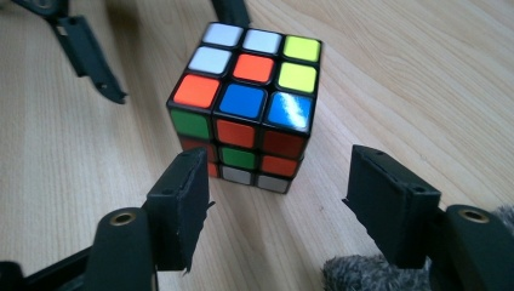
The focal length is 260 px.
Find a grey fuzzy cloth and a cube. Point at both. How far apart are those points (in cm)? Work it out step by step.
Grey fuzzy cloth: pixel (354, 273), depth ≈ 10.1 cm
Cube: pixel (243, 98), depth ≈ 8.8 cm
Difference across the image ≈ 7.8 cm
Depth difference = 10.1 - 8.8 = 1.3 cm
Straight-line distance = √(difference across the image² + depth difference²) = √(7.8² + 1.3²) = 7.9 cm
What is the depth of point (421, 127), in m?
0.171
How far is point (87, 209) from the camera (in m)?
0.132
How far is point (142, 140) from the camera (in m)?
0.155
